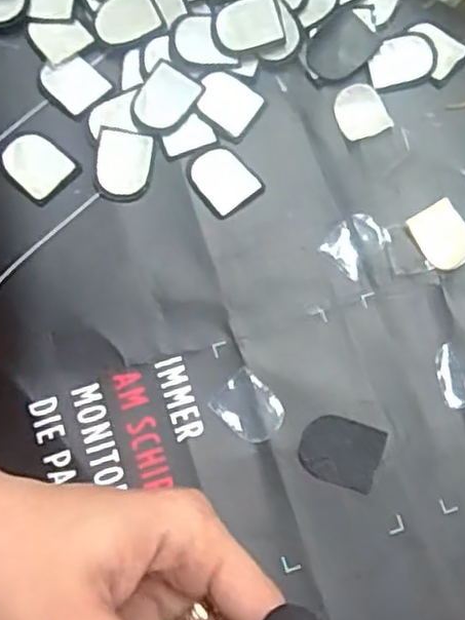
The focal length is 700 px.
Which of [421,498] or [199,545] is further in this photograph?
[421,498]

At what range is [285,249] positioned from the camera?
1.068 ft

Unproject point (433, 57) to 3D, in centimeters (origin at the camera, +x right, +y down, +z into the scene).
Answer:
(9.7, -12.2, 33.2)

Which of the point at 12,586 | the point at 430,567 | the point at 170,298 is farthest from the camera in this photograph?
the point at 170,298

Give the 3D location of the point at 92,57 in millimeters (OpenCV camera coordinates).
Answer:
(-69, -124, 349)

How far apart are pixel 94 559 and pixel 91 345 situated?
117 mm

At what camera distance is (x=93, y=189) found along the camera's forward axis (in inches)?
13.15

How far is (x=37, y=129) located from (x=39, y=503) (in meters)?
0.186

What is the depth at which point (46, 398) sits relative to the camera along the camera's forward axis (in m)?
0.312

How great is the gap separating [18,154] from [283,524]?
208 mm

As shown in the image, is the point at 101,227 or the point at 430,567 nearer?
the point at 430,567

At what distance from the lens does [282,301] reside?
0.321 meters

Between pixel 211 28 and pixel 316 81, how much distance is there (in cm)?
5.7

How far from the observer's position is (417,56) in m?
0.335

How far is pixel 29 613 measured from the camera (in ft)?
0.685

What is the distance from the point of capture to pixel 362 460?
0.989ft

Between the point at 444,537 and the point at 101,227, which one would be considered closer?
the point at 444,537

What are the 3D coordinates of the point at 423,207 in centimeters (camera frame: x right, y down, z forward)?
(8.9, -4.8, 32.1)

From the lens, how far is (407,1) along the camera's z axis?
0.346 metres

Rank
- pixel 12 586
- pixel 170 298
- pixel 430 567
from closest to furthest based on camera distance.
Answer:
pixel 12 586 → pixel 430 567 → pixel 170 298

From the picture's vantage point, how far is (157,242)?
12.91 inches

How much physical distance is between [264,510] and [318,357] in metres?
0.070
